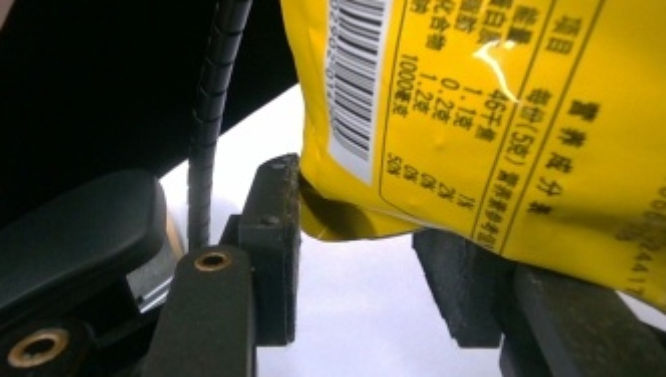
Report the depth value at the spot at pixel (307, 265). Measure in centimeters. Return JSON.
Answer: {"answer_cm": 27.1}
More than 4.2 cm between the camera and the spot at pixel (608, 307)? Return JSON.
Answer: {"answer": true}
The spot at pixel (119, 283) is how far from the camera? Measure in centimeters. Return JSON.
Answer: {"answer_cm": 29.1}
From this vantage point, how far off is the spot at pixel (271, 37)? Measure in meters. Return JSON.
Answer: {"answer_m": 0.390}
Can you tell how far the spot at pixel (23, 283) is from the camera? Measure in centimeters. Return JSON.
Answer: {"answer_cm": 25.1}
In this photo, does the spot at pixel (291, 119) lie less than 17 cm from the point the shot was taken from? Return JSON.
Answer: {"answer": false}
